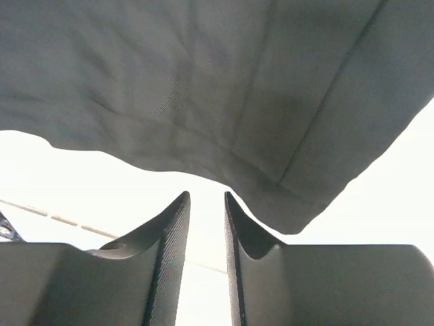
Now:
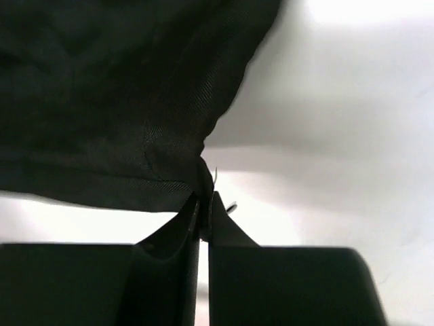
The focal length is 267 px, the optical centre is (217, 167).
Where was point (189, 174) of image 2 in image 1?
moved
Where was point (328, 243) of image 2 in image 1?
[415, 242]
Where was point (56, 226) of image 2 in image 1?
[21, 158]
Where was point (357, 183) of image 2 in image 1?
out of view
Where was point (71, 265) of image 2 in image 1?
on the gripper
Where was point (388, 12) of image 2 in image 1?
out of view
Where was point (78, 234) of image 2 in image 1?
[54, 174]
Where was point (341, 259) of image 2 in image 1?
on the gripper
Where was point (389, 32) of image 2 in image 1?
out of view
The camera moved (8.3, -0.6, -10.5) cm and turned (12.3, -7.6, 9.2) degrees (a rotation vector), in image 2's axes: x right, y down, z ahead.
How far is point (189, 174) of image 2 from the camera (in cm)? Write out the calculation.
In image 1: it moved, so can't triangulate
Estimated depth ≈ 13.8 cm
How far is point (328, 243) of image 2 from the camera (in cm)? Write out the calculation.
In image 1: (415, 242)
Lens distortion: small
Without the rotation = (415, 242) rotated by (-12.3, 7.6, -9.2) degrees = (514, 279)
Disparity in x = 514 - 328 = 186 px
Pixels from centre = 514 - 217 = 297 px
Depth = (focal length * move right - pixels from centre * move ahead) / disparity = (267 * 8.3 - 297 * (-10.5)) / 186 = (2216.1 - (-3118.5)) / 186 = 5334.6 / 186 = 28.7 cm
